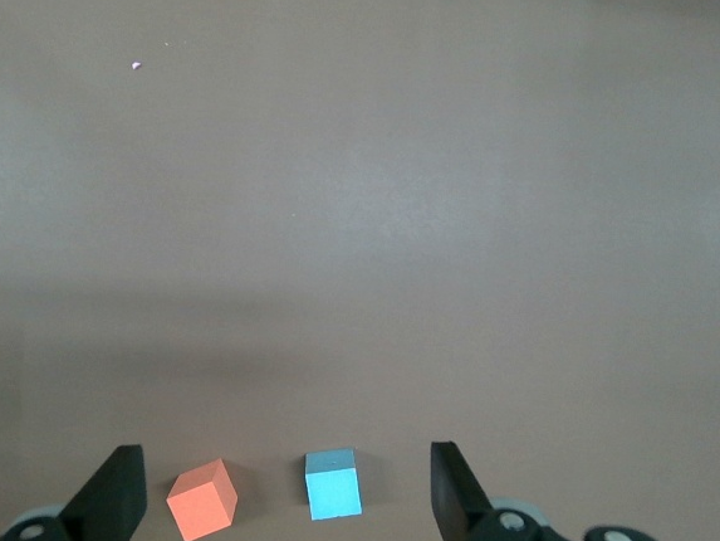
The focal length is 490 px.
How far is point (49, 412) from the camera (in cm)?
62.1
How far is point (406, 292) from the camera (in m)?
0.622
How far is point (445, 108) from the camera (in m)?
0.608
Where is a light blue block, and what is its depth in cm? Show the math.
Pixel: (333, 490)
Edges: (327, 450), (337, 516)
Size in the image = sqrt((337 - 327)^2 + (516 - 450)^2) = 67 px
True size: about 7.8 cm
Distance from the camera = focal length * true size / size in the image = 490 * 7.8 / 67 = 57.0 cm
